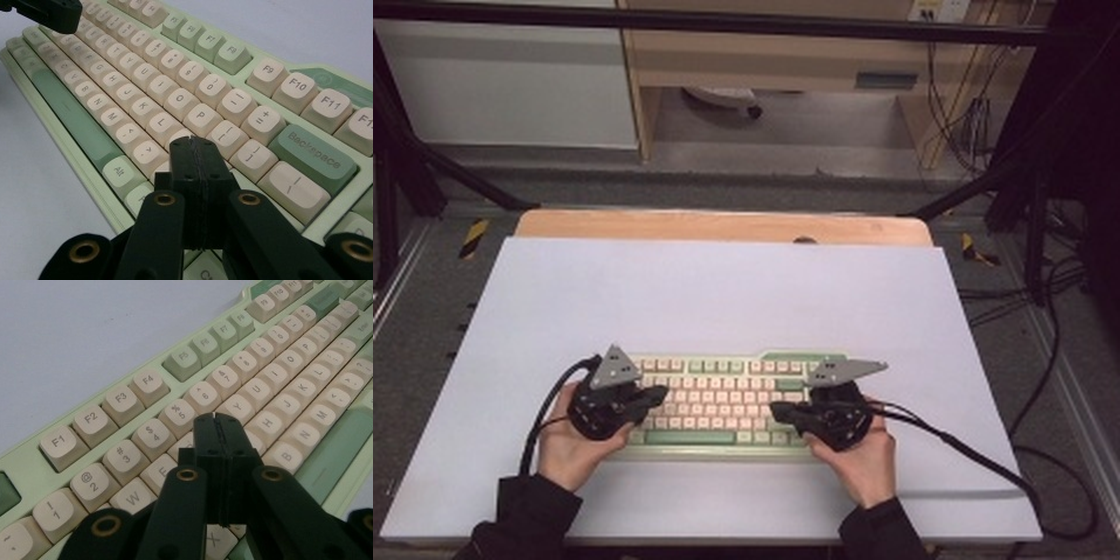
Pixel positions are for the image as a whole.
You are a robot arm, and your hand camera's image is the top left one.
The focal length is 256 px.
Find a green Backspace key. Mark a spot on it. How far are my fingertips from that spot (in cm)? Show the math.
Where the fingertips would meet: pixel (187, 160), depth ≈ 11.2 cm
Green Backspace key: pixel (314, 154), depth ≈ 11.8 cm
Forward = object depth − fingertip depth = 11.8 − 11.2 = 0.6 cm
Right of the fingertips ≈ 6.0 cm
Down from the fingertips ≈ -0.2 cm
Total distance = √(forward² + right² + down²) = √(0.6² + 6.0² + (-0.2)²) = 6.0 cm
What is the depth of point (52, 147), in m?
0.198
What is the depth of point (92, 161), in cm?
15.8
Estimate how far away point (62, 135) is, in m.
0.172
